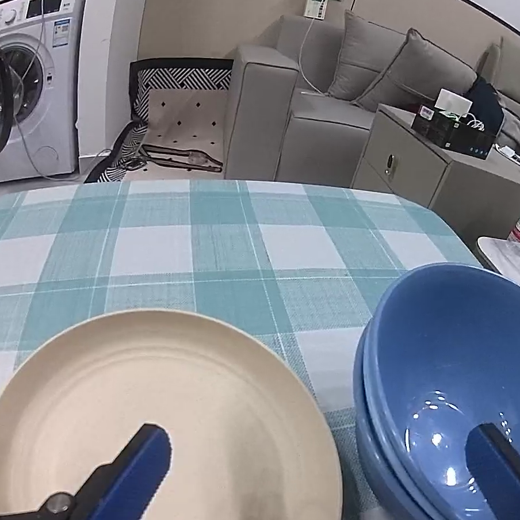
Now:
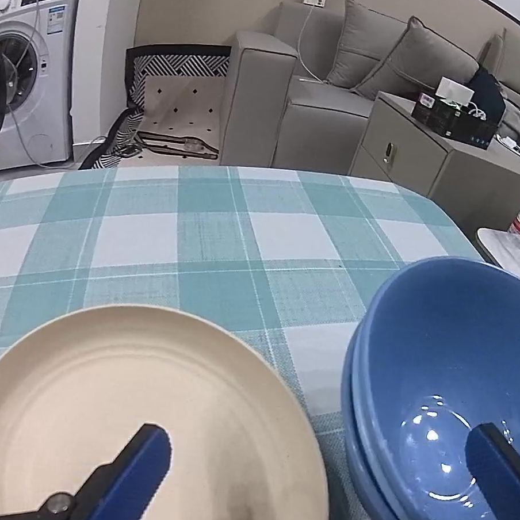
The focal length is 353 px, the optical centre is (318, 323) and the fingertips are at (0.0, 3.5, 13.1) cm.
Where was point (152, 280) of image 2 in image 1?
[169, 288]
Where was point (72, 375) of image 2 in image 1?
[93, 377]
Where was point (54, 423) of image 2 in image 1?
[74, 424]
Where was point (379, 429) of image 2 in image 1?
[392, 420]
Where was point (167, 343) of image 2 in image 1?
[185, 345]
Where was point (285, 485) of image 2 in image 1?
[300, 477]
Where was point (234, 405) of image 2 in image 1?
[252, 401]
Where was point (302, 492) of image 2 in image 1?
[315, 484]
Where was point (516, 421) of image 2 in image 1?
[516, 417]
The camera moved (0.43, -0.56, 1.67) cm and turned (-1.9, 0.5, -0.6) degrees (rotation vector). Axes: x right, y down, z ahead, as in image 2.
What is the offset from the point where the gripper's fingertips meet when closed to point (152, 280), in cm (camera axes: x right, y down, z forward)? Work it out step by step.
Match in image 1: (169, 288)
Lens distortion: too large to triangulate
Depth by eye ≈ 25.8 cm
Right of the camera ≈ -13.2 cm
Down from the camera ≈ -3.4 cm
From the fingertips = (right, down, depth) - fingertips = (-13.2, -3.4, 25.8) - (0.0, 3.5, 13.1) = (-13.2, -6.9, 12.7) cm
Would the fingertips close on that exact spot? no
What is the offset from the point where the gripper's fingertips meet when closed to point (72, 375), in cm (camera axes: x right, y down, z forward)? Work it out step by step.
Match in image 1: (93, 377)
Lens distortion: too large to triangulate
Depth by eye ≈ 17.4 cm
Right of the camera ≈ -14.9 cm
Down from the camera ≈ 3.2 cm
From the fingertips = (right, down, depth) - fingertips = (-14.9, 3.2, 17.4) - (0.0, 3.5, 13.1) = (-14.9, -0.3, 4.3) cm
Would the fingertips close on that exact spot? no
